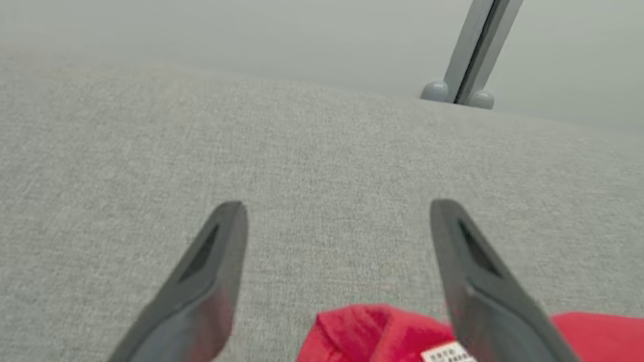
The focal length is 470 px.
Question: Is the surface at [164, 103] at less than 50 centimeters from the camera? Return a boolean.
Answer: True

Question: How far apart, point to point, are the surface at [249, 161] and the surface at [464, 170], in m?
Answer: 0.133 meters

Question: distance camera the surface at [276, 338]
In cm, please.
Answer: 18.0 centimeters

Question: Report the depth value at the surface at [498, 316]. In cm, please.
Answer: 7.3 centimeters

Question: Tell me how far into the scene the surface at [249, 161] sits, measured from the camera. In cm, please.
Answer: 26.7 centimeters

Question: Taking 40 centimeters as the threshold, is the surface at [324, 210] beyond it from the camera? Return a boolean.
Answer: False

